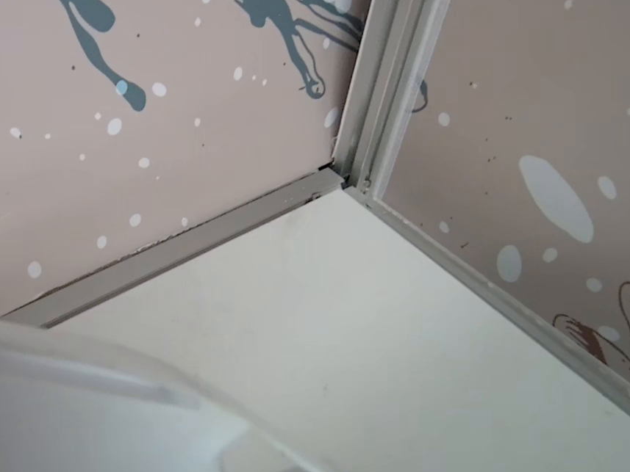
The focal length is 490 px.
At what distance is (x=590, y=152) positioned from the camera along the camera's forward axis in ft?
1.216

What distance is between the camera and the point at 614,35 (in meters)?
0.339

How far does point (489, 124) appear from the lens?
41.0cm

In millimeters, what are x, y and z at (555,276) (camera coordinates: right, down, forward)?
(167, 27, 419)

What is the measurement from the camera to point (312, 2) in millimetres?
391

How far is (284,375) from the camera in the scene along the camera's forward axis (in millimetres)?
292

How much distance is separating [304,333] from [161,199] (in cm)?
14.7

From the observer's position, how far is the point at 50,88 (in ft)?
0.871

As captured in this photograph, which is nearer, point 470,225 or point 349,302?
point 349,302

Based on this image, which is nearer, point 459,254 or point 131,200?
point 131,200

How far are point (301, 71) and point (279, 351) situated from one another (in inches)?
8.84

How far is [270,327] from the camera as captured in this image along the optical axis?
1.028 ft

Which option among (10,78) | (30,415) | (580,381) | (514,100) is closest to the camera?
(30,415)

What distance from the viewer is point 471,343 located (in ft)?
1.120

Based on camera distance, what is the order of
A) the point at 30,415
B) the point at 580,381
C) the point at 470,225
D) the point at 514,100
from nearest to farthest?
the point at 30,415
the point at 580,381
the point at 514,100
the point at 470,225

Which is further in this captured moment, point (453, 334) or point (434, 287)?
point (434, 287)

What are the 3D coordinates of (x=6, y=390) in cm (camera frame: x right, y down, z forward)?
(-4.1, 2.0, 5.9)

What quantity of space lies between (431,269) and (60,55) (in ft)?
0.922

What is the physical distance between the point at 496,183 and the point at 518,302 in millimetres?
93

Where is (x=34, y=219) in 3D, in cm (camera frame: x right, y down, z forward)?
(-18.5, -1.1, 29.5)

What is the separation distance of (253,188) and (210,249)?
0.306ft

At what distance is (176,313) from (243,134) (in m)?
0.160

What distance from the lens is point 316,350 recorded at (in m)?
0.310
